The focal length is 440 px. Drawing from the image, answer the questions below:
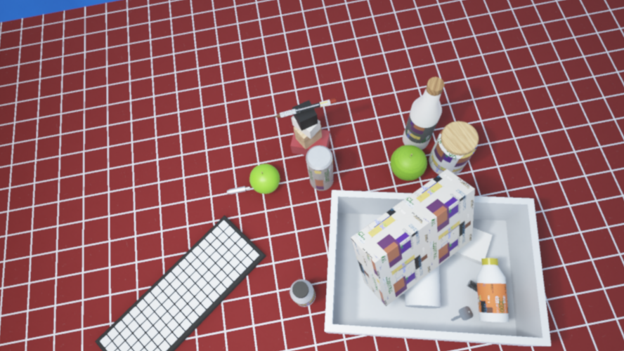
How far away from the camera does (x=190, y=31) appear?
117.0 centimetres

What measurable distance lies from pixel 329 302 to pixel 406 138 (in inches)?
16.18

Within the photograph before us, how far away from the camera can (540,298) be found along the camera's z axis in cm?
76.7

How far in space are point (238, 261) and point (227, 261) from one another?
0.081ft

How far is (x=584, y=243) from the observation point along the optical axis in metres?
0.913

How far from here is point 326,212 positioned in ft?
3.182

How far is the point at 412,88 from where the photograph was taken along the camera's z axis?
106.8 centimetres

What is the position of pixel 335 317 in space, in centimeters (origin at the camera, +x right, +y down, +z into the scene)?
(4.7, 28.6, 88.7)

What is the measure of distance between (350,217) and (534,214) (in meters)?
0.359

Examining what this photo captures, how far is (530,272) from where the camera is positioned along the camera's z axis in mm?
802

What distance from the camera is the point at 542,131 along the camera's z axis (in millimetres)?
1008

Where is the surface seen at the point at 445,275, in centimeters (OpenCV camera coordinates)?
(27.3, 20.5, 90.4)

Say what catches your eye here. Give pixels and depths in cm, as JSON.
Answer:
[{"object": "pencil", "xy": [306, 108], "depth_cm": 86.1}, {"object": "keyboard", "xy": [185, 293], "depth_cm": 91.1}, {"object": "bottle", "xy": [492, 292], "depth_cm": 81.9}, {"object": "box", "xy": [415, 236], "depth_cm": 71.2}]

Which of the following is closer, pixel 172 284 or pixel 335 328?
pixel 335 328

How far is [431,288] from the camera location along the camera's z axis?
83.5cm

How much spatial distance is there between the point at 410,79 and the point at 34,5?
7.491 feet

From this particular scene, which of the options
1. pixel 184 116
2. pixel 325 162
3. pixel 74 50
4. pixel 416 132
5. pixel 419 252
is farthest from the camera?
pixel 74 50

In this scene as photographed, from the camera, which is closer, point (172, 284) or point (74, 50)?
point (172, 284)
